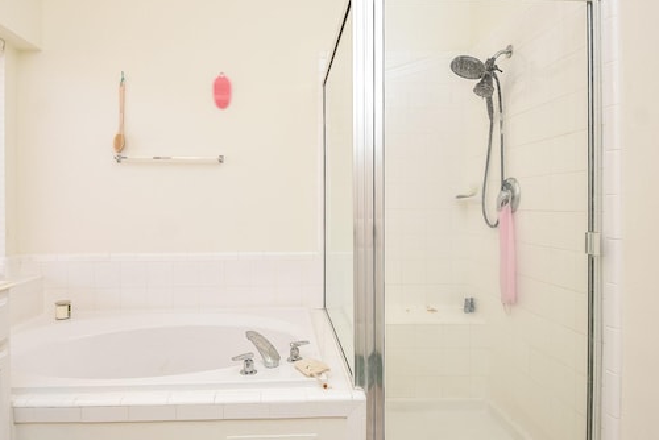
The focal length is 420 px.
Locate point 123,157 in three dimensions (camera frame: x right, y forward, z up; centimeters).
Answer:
(-115, 225, 35)

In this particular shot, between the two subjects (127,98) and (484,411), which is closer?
(484,411)

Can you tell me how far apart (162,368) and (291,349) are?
91 centimetres

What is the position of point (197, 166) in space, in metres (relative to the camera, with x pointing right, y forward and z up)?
(-0.75, 2.31, 0.30)

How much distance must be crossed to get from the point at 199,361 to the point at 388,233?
1.37m

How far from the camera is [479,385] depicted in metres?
1.43

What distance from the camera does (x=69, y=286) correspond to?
7.39 ft

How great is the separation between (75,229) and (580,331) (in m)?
2.42

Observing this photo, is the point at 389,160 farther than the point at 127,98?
No

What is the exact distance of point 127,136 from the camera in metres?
2.26

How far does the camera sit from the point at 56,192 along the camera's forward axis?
223 centimetres

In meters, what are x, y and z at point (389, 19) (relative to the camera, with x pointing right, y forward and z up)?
(0.19, 1.33, 0.64)

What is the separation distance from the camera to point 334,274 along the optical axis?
2.08 m

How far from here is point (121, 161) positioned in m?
2.25

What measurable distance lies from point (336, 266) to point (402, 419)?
76 centimetres

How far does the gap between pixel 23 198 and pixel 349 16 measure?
203 centimetres

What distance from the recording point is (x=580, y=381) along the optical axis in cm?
145

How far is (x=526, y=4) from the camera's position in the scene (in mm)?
1426

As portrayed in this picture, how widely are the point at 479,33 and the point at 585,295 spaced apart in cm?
93

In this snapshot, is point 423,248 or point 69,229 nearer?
point 423,248

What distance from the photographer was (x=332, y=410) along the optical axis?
1.33m
